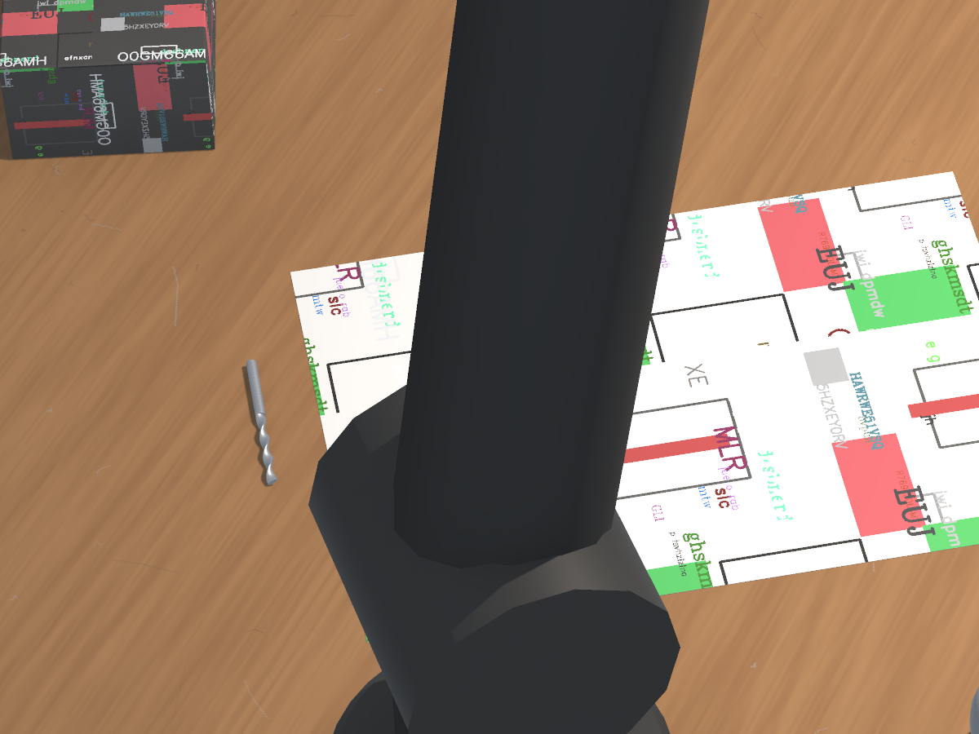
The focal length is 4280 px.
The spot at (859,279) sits 1.86 m from the camera.
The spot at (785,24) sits 1.96 m from the camera.
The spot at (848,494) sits 1.77 m from the camera.
